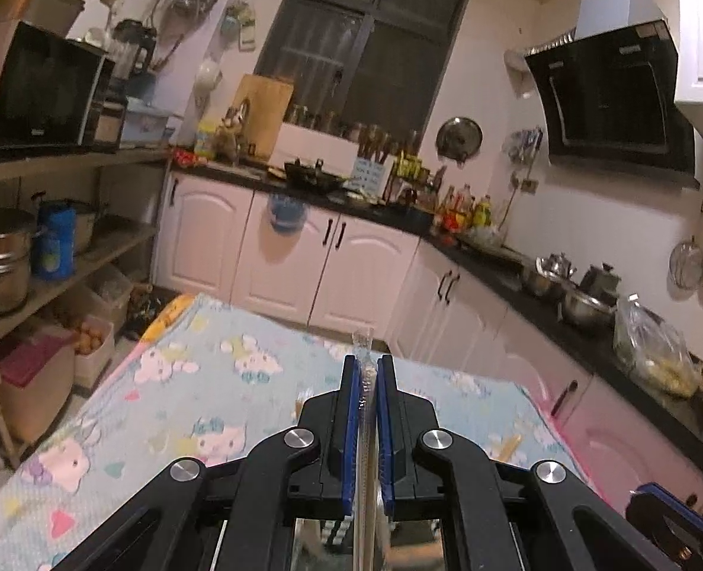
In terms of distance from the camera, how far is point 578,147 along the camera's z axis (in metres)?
1.32

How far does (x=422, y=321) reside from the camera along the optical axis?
153.2 centimetres

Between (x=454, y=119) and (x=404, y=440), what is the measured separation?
2.30 metres

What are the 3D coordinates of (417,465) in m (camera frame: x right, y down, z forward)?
(0.014, 0.039, 0.072)

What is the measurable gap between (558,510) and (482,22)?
2.69 metres

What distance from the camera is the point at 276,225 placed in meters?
1.59

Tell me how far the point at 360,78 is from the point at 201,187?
124.4 cm

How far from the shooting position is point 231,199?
155.0 cm

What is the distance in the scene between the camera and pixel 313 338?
71.9 cm

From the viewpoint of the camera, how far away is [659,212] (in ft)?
3.14

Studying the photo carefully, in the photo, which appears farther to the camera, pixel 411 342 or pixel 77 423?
pixel 411 342

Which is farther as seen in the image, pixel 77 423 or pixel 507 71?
pixel 507 71

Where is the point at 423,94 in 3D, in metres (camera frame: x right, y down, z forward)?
(0.447, -1.215, 2.070)

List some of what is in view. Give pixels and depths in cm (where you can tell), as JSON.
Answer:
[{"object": "basket", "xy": [333, 532]}, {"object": "clear wrapper", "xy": [362, 526]}, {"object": "light blue Hello Kitty cloth", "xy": [177, 407], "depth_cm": 41.4}]

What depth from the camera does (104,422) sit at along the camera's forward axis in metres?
0.33

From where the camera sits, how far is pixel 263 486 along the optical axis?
0.06 metres

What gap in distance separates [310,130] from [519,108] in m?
1.36

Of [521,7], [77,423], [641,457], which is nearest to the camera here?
[77,423]
